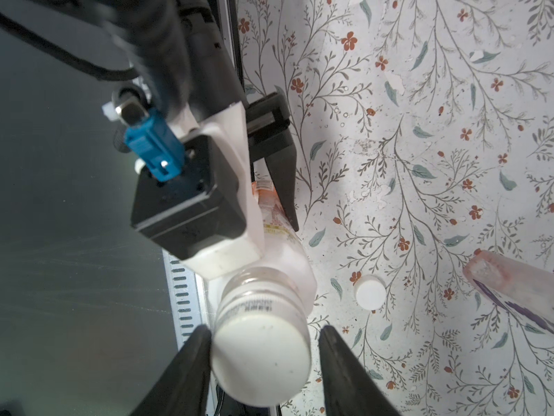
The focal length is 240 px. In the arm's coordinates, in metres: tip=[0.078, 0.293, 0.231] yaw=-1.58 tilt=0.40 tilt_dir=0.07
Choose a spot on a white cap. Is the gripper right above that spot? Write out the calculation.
White cap: at (261, 360)
Where the gripper would land: (266, 340)
Gap right in the image ≈ -0.001 m
Gap up in the image ≈ 0.000 m
Image right, in the arm's axes = (cos(yaw), sin(yaw)) = (cos(-1.58), sin(-1.58)) = (-0.009, -1.000)
Image up, in the arm's axes = (-sin(yaw), cos(yaw)) = (1.000, -0.009)
Move = gap right * image right + gap up * image up = -0.001 * (-0.009, -1.000) + 0.000 * (1.000, -0.009) = (0.000, 0.001) m
Goal = tip + move = (0.078, 0.293) + (0.000, 0.001) = (0.078, 0.294) m
Length of the move = sqrt(0.000^2 + 0.001^2) = 0.001 m
Lined up (within 0.02 m)? 0.001 < 0.02, so yes
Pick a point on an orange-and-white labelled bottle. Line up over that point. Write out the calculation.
Orange-and-white labelled bottle: at (290, 260)
Where the gripper would land: (266, 340)
Gap right in the image ≈ 0.011 m
Gap up in the image ≈ 0.025 m
Image right, in the arm's axes = (cos(yaw), sin(yaw)) = (cos(-1.58), sin(-1.58)) = (-0.009, -1.000)
Image up, in the arm's axes = (-sin(yaw), cos(yaw)) = (1.000, -0.009)
Move = gap right * image right + gap up * image up = 0.011 * (-0.009, -1.000) + 0.025 * (1.000, -0.009) = (0.025, -0.011) m
Goal = tip + move = (0.078, 0.293) + (0.025, -0.011) = (0.103, 0.282) m
Length of the move = sqrt(0.025^2 + (-0.011)^2) = 0.027 m
Lined up already (within 0.02 m)? 0.027 >= 0.02, so no
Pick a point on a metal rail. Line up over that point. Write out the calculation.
Metal rail: at (182, 291)
Where the gripper would land: (266, 340)
Gap right in the image ≈ -0.124 m
Gap up in the image ≈ -0.074 m (as if seen from straight overhead; perspective puts the point's pixel above the landing spot)
Image right, in the arm's axes = (cos(yaw), sin(yaw)) = (cos(-1.58), sin(-1.58)) = (-0.009, -1.000)
Image up, in the arm's axes = (-sin(yaw), cos(yaw)) = (1.000, -0.009)
Move = gap right * image right + gap up * image up = -0.124 * (-0.009, -1.000) + (-0.074) * (1.000, -0.009) = (-0.073, 0.125) m
Goal = tip + move = (0.078, 0.293) + (-0.073, 0.125) = (0.005, 0.418) m
Length of the move = sqrt((-0.073)^2 + 0.125^2) = 0.145 m
Lined up already (within 0.02 m)? 0.145 >= 0.02, so no
